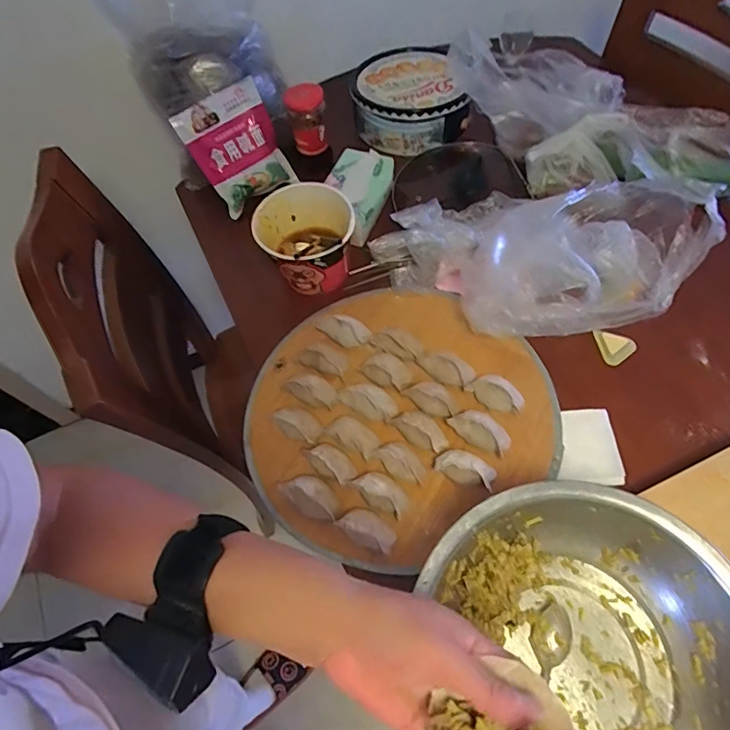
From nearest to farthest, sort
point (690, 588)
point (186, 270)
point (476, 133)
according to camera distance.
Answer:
point (690, 588) < point (476, 133) < point (186, 270)

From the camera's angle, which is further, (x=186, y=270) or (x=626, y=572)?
(x=186, y=270)

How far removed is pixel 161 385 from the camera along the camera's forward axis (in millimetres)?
906

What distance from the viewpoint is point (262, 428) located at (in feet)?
2.190

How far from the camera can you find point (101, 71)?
72.2cm

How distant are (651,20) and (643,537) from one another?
951 mm

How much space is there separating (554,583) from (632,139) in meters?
0.671

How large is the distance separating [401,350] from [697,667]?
456 millimetres

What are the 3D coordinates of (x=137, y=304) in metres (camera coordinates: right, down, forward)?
(-0.388, -0.102, 0.832)

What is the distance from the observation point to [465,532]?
467 millimetres

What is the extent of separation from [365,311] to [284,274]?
13.0cm

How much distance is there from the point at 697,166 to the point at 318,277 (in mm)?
638

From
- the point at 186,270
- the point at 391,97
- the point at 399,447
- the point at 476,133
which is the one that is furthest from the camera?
the point at 186,270

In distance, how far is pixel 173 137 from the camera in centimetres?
89.5

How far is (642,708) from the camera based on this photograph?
1.502 ft

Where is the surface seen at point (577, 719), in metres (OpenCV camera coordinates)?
(0.199, 0.331, 0.456)

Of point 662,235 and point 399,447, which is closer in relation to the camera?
point 399,447

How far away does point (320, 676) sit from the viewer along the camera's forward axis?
45.07 inches

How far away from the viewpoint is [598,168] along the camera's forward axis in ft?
2.559

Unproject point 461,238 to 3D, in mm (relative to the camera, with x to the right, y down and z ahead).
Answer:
(137, -180, 692)

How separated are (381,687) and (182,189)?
0.793 m

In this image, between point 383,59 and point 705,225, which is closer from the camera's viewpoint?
point 705,225

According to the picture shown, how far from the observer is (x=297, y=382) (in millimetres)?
631
